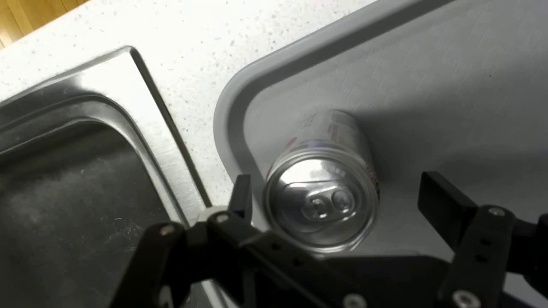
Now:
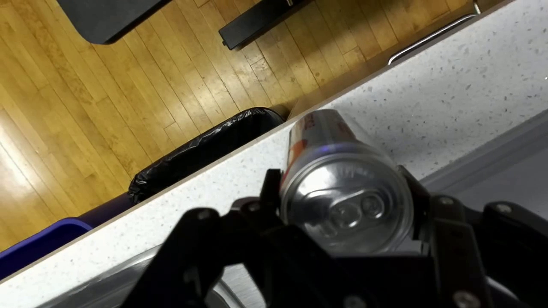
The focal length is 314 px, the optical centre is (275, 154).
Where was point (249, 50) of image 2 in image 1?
out of view
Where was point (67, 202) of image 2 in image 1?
hidden
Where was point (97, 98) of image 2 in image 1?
hidden
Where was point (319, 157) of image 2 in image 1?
moved
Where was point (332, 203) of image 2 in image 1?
moved
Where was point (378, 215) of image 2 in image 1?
moved
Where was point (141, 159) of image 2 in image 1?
hidden
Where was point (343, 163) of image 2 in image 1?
moved
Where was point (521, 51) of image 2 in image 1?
out of view
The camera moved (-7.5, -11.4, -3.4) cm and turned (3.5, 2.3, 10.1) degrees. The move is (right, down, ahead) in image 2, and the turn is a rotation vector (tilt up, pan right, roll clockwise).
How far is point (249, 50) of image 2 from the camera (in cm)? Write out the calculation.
Same point in image 1: out of view, so can't triangulate
Estimated depth ≈ 102.1 cm
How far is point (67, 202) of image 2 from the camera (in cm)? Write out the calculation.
Same point in image 1: hidden, so can't triangulate
Estimated depth ≈ 124.0 cm
